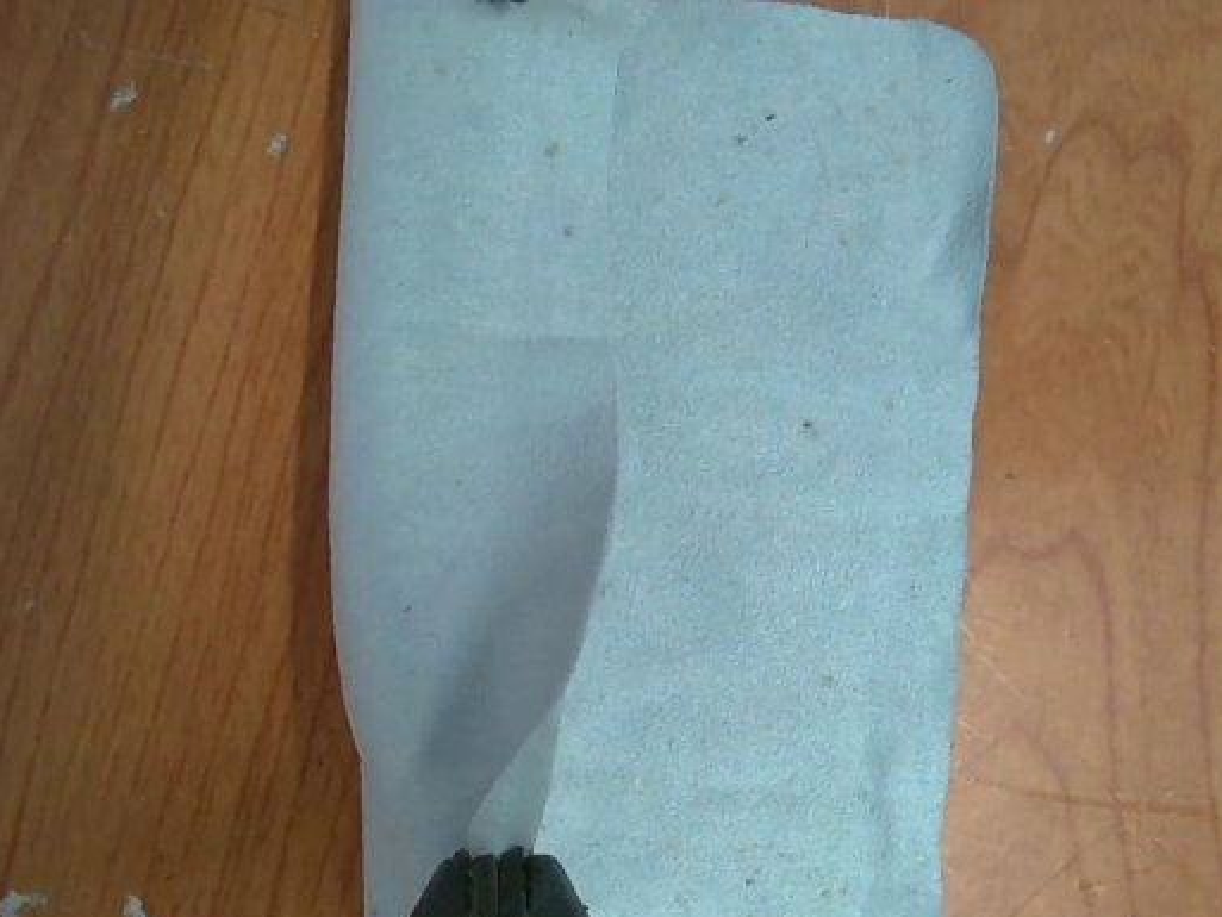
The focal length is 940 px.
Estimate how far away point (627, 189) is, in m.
0.132
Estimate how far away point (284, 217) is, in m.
0.132
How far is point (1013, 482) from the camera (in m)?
0.132
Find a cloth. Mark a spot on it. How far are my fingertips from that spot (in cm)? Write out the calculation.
Where the fingertips would meet: pixel (496, 915), depth ≈ 9.5 cm
Cloth: pixel (668, 244), depth ≈ 13.2 cm
Forward = object depth − fingertip depth = 13.2 − 9.5 = 3.7 cm
Right of the fingertips ≈ 2.5 cm
Down from the fingertips ≈ -8.2 cm
Straight-line distance = √(forward² + right² + down²) = √(3.7² + 2.5² + (-8.2)²) = 9.3 cm
